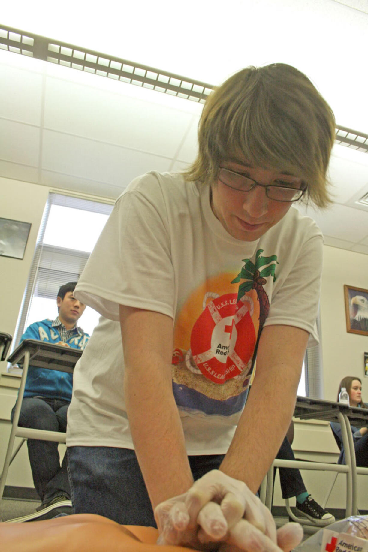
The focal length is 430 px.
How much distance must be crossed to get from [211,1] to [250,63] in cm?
50

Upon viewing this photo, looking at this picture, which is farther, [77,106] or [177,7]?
[77,106]

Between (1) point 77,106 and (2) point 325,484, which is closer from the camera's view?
(1) point 77,106

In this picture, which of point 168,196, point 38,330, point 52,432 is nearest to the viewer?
point 168,196

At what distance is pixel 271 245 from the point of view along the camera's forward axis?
2.89 feet

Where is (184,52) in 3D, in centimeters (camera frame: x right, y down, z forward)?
(0, -140, 267)

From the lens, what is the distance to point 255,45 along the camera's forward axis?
2580 mm

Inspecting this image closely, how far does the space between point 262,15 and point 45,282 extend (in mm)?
2694

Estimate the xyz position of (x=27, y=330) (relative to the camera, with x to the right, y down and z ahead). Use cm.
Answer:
(-104, 36, 282)

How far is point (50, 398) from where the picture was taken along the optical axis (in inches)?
96.1

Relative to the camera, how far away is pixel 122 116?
10.5 ft

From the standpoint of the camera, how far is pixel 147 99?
3.06m

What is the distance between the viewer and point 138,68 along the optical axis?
2676mm

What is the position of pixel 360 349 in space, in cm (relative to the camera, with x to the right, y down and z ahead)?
(184, 77, 444)

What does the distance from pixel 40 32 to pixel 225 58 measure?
45.6 inches

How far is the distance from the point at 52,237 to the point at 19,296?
673mm

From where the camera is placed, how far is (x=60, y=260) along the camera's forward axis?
393 centimetres

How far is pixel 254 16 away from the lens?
2.39 meters

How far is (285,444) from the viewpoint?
2439 millimetres

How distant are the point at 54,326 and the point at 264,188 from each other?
8.12 feet

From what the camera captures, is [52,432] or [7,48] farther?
[7,48]

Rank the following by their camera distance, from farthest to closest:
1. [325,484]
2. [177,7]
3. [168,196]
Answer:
1. [325,484]
2. [177,7]
3. [168,196]

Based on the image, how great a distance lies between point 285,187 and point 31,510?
2.57m
